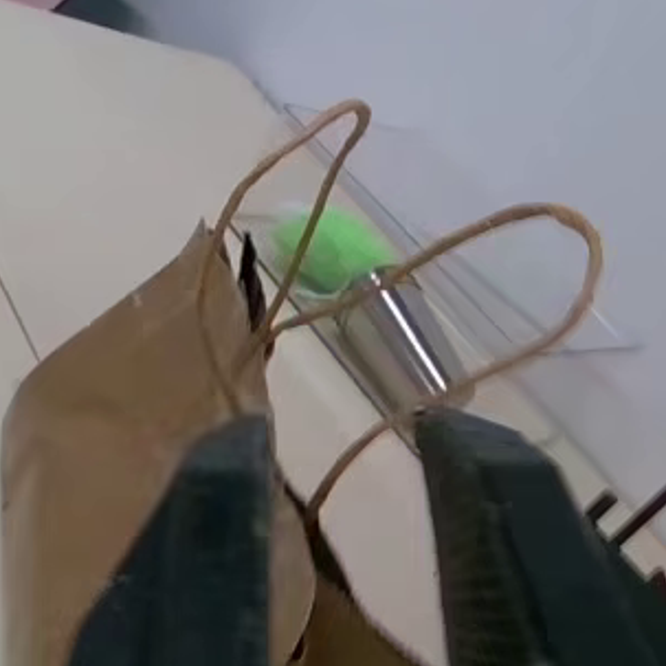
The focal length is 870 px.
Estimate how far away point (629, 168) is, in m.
0.61
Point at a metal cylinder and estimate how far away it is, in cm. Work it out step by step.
Pixel: (394, 339)
Opposite edges: (362, 368), (439, 325)
Span in pixels = sqrt((439 - 362)^2 + (368 - 325)^2) = 88 px
True span ≈ 5.3 cm
Depth = focal length * true span / span in pixels = 870 * 5.3 / 88 = 52.4 cm
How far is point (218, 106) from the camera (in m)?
0.77
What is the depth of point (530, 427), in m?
0.62
